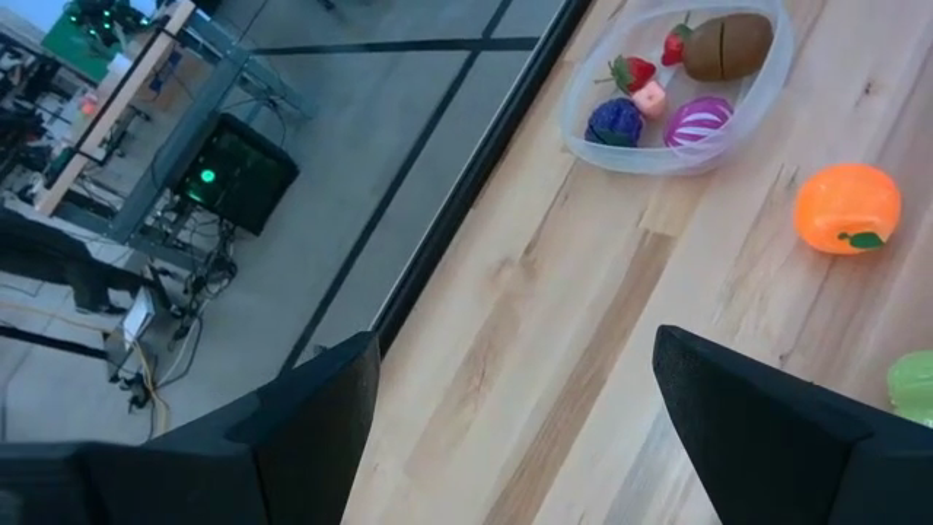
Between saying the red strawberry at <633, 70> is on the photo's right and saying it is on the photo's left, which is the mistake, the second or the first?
The second
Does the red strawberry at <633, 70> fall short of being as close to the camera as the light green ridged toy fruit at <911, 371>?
Yes
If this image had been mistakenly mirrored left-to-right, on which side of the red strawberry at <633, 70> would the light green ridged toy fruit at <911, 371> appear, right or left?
Left
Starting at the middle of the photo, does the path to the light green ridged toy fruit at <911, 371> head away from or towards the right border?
Towards
